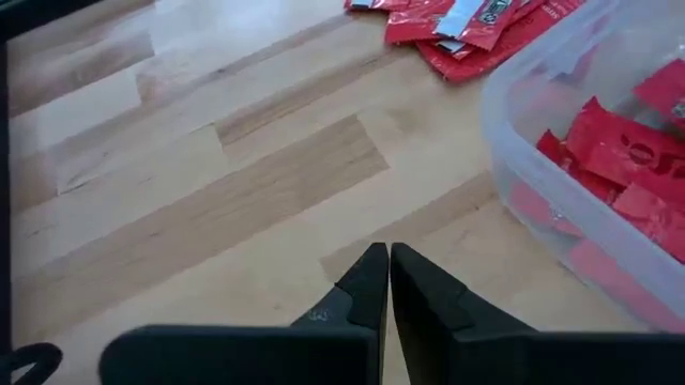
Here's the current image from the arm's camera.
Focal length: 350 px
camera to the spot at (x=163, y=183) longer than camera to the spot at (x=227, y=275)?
Yes.
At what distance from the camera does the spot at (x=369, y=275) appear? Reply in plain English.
Looks like 77 mm.
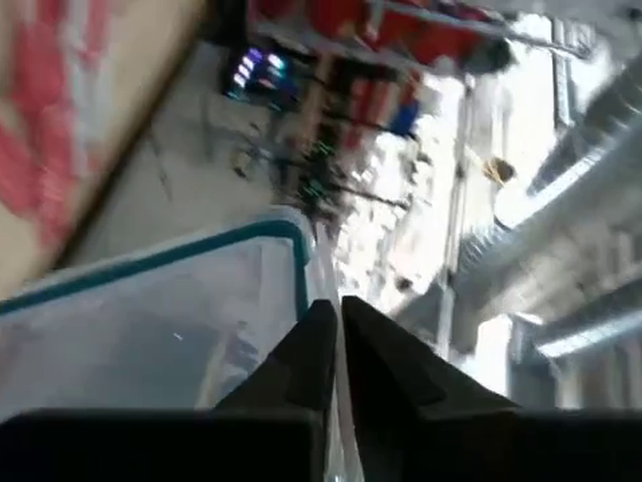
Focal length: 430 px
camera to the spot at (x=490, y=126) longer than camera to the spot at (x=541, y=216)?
Yes.
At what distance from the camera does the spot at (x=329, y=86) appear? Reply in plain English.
Looks like 3234 mm.
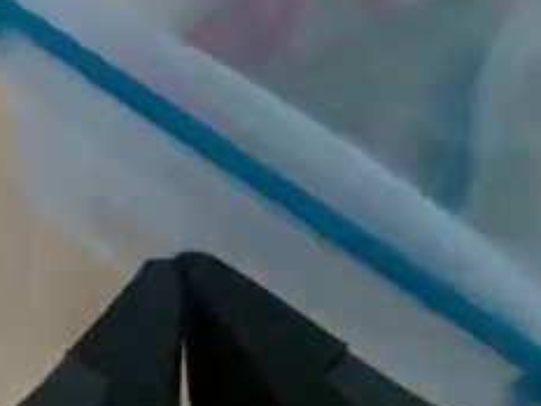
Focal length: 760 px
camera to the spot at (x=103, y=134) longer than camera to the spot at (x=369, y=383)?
Yes.
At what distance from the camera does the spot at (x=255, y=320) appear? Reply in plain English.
Looks like 84 mm.
